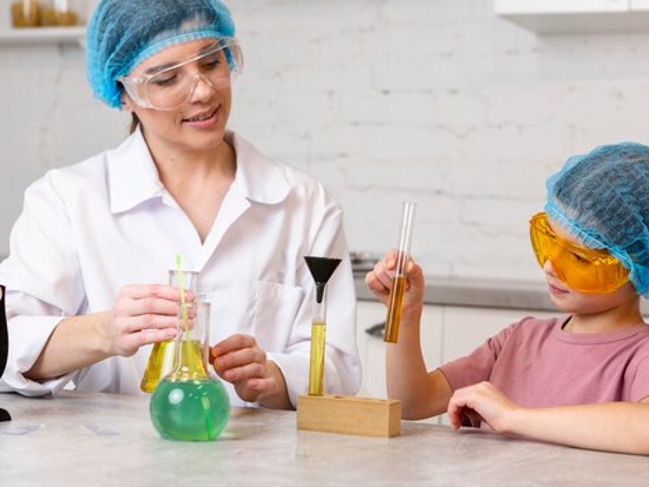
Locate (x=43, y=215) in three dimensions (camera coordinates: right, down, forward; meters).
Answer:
(-0.49, -0.05, 2.16)

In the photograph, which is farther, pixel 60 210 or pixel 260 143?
pixel 260 143

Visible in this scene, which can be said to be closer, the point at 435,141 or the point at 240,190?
the point at 240,190

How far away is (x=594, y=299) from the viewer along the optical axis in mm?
1917

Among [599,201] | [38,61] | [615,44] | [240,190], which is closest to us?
[599,201]

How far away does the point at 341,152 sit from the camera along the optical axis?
12.8ft

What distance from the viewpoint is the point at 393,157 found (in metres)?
3.85

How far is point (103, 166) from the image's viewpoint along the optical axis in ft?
7.35

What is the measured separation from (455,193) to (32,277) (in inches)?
76.6

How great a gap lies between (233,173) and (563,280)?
0.71 meters

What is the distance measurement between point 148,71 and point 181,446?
2.62 ft

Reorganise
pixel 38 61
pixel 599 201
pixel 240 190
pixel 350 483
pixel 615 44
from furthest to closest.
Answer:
pixel 38 61 > pixel 615 44 > pixel 240 190 > pixel 599 201 > pixel 350 483

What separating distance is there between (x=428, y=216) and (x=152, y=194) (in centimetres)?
176

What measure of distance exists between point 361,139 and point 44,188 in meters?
1.82

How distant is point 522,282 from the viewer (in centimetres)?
363

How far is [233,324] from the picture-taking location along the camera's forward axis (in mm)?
2187

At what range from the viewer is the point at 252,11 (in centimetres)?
399

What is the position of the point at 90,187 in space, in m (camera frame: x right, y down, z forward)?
(-0.41, -0.10, 2.17)

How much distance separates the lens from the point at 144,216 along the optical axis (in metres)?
2.20

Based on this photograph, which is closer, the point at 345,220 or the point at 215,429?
the point at 215,429

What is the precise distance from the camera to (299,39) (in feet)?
12.9

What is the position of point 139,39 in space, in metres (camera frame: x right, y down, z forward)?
(-0.31, -0.35, 2.10)

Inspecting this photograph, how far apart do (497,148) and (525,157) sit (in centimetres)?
9
